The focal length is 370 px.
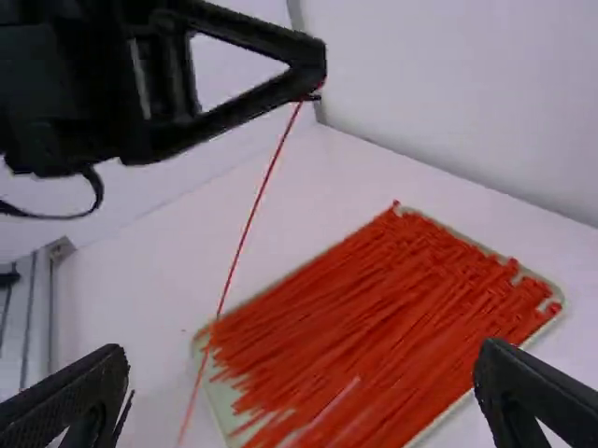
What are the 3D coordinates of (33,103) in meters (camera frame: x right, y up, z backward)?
(-0.086, 0.040, -0.117)

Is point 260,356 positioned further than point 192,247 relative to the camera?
No

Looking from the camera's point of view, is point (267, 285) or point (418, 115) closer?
point (267, 285)

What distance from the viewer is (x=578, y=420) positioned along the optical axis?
0.202ft

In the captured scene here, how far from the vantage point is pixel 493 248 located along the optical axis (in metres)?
0.467

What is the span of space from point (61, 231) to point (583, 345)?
833 mm

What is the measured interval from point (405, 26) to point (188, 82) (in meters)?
0.542

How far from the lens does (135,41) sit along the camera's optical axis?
127 mm

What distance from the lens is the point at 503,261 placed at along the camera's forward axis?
43.7 centimetres

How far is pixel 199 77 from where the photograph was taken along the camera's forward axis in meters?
0.728

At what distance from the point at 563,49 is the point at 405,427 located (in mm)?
438

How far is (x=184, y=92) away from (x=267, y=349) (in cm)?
34.3

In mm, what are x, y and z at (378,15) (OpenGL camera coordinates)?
(132, 358, -610)

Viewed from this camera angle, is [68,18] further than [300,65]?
No

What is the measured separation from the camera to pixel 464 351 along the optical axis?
36.2 centimetres

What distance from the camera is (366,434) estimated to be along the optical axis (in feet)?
1.083

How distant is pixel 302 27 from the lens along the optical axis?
801 millimetres
